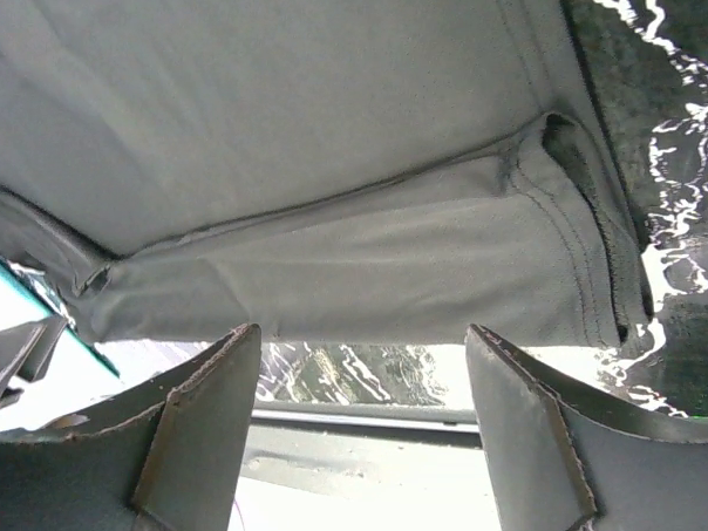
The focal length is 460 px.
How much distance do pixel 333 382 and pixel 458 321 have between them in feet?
0.486

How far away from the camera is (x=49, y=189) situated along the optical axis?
1.318 feet

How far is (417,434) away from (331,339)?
0.109 metres

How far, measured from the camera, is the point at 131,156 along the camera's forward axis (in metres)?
0.318

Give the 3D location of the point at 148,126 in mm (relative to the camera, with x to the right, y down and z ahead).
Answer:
(-129, -87, 291)

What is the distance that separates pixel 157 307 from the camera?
1.439 feet

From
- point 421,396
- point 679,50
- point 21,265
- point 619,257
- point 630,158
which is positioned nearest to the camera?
point 679,50

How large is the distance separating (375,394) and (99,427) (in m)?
0.302

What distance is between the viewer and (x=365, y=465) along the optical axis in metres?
0.433

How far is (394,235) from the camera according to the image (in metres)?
0.248

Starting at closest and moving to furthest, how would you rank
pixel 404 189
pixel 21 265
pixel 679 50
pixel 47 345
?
pixel 679 50 → pixel 404 189 → pixel 47 345 → pixel 21 265

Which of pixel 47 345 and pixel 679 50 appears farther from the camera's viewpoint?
pixel 47 345

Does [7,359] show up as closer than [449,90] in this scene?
No

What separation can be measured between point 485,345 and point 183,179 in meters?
0.249

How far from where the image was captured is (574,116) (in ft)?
0.563

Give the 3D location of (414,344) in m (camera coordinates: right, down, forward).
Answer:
(0.039, 0.051, 0.296)

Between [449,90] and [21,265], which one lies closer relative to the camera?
[449,90]

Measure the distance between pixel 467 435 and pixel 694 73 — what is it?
10.52 inches

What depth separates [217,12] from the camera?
219 mm

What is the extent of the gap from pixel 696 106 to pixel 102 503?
0.195m

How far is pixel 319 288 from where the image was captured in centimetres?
30.8

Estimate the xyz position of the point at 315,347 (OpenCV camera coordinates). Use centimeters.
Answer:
(-2.9, 6.3, 35.5)

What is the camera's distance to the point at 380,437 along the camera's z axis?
0.392 meters
